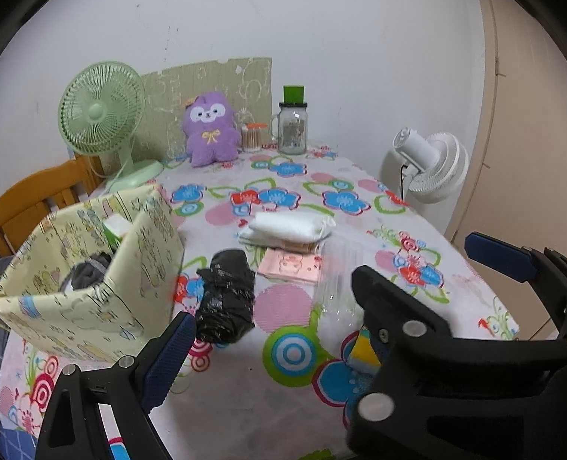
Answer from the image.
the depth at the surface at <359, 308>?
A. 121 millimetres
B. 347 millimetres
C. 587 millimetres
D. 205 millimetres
D. 205 millimetres

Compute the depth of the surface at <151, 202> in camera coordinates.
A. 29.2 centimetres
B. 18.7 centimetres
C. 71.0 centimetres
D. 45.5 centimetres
B. 18.7 centimetres

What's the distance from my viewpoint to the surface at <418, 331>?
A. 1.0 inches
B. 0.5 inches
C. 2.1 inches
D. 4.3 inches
C. 2.1 inches

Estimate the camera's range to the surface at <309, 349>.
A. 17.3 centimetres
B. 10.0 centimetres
A. 17.3 centimetres

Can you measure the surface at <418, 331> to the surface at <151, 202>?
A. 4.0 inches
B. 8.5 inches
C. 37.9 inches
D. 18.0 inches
B. 8.5 inches

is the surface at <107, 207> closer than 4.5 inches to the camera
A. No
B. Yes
A. No

